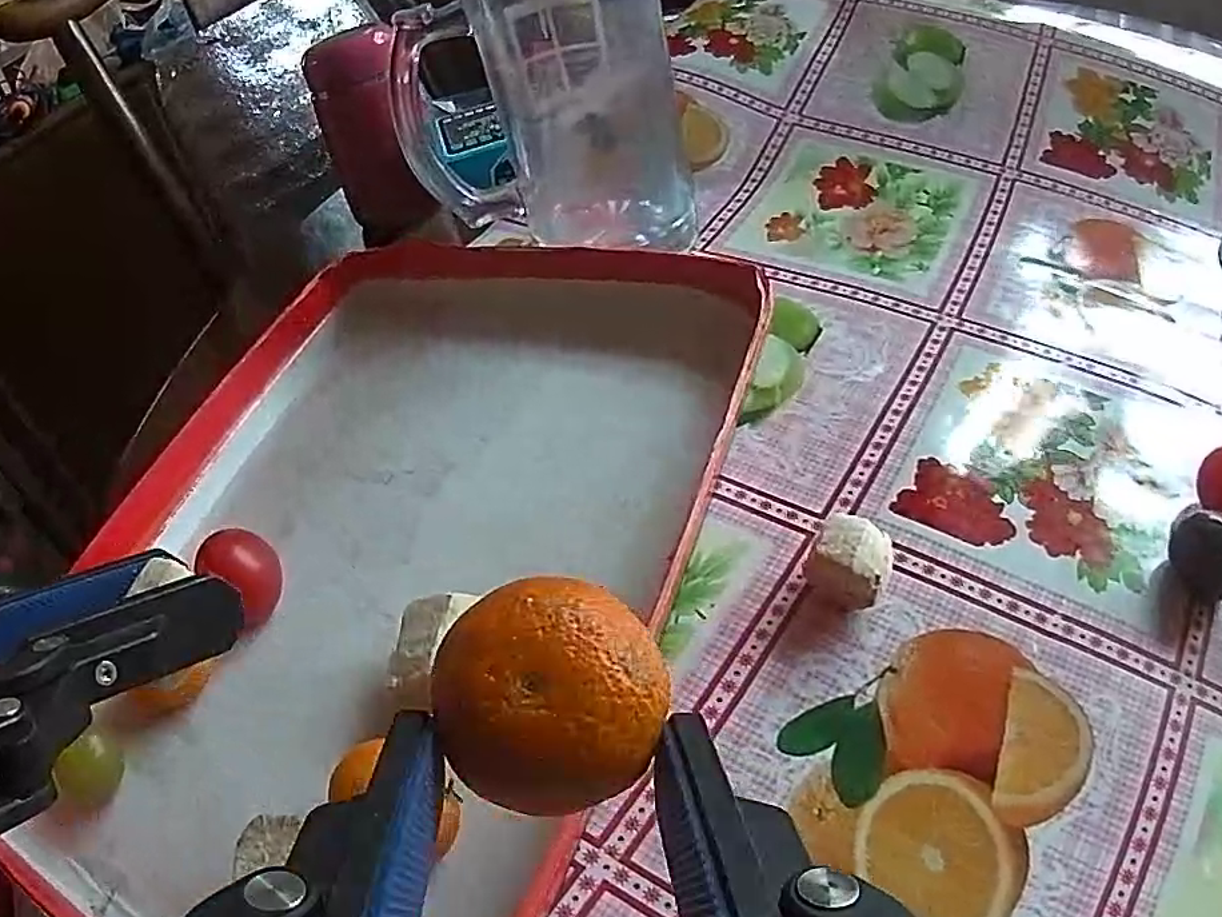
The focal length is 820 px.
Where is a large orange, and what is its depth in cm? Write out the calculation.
Position in the image: (550, 693)
Endpoints: (495, 589), (601, 801)
Span in pixels = sqrt((601 - 495)**2 + (801 - 589)**2) = 237 px
True span ~ 3.5 cm
Depth = focal length * true span / span in pixels = 820 * 3.5 / 237 = 12.1 cm
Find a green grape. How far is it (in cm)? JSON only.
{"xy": [88, 762], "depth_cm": 22.3}
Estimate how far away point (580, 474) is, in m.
0.28
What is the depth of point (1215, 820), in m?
0.15
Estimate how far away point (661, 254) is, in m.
0.31
